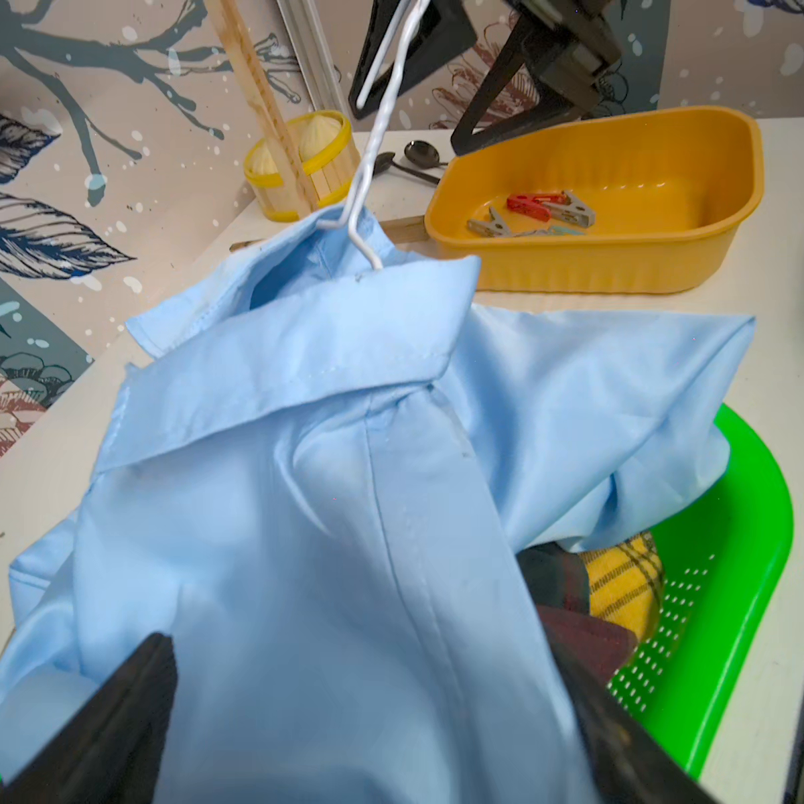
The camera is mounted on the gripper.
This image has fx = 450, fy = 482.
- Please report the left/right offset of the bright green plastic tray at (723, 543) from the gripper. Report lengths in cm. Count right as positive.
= 15.6
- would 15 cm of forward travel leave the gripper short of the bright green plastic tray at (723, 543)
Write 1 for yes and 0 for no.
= 0
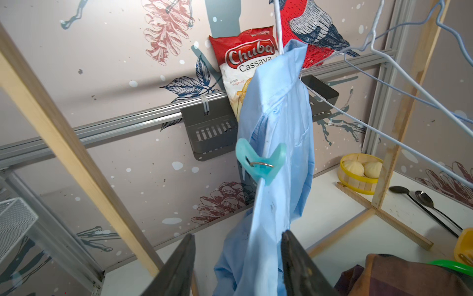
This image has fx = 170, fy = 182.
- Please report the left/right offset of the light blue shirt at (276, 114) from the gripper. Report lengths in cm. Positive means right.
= 3.7
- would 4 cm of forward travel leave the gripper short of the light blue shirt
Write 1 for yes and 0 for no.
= 1
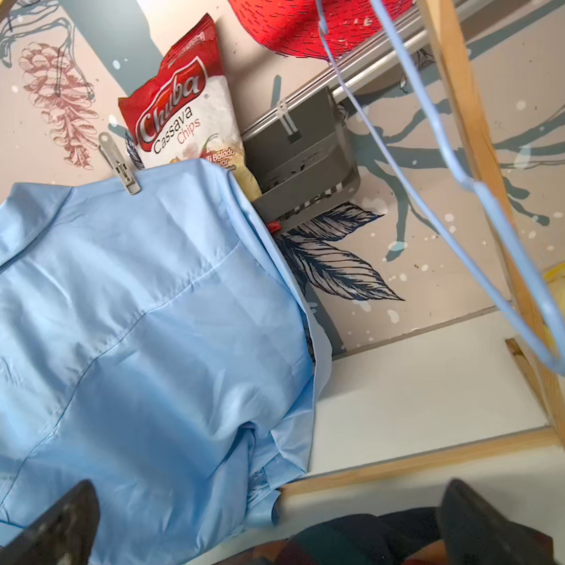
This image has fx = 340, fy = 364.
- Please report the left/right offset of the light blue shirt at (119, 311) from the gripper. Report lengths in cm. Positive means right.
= -15.4
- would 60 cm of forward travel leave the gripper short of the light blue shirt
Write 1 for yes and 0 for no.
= 0
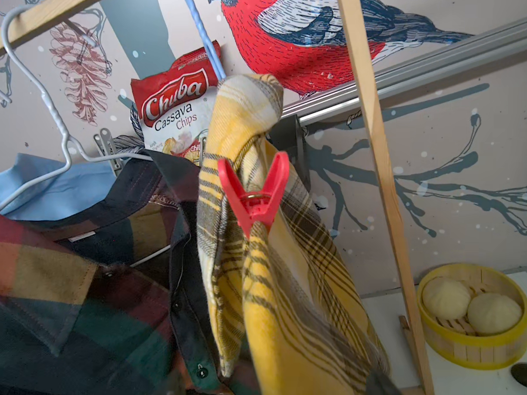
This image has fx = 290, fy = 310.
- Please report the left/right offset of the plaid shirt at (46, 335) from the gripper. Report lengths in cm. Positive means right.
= -16.1
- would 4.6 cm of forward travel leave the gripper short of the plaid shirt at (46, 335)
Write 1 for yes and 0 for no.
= 1
